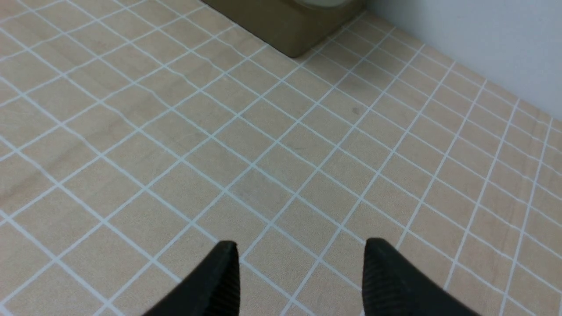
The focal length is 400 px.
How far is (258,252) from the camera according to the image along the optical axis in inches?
12.06

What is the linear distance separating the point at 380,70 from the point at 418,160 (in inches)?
5.59

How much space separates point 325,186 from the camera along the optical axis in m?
0.361

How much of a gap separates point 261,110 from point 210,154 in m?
0.078

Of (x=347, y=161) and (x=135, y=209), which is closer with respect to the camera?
(x=135, y=209)

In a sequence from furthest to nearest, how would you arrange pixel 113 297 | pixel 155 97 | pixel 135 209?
pixel 155 97, pixel 135 209, pixel 113 297

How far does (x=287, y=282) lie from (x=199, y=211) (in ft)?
0.290

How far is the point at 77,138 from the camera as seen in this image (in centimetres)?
33.0

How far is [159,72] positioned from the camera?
399mm

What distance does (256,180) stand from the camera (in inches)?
13.66

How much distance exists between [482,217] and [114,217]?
1.074 ft

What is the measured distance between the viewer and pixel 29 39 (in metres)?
0.384

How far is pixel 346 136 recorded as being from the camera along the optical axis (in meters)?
0.408

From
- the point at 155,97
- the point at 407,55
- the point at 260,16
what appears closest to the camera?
the point at 155,97

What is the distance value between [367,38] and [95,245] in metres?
0.413

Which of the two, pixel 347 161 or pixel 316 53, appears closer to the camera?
pixel 347 161

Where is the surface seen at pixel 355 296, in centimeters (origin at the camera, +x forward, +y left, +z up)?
(30.3, -5.0, -10.0)

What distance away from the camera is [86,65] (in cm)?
38.2

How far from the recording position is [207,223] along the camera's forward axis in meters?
0.311

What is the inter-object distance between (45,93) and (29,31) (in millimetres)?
90

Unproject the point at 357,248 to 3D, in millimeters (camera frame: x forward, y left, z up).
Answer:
(330, -56, -69)

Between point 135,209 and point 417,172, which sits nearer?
point 135,209

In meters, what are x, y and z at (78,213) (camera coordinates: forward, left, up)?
(0.292, 0.154, -0.035)
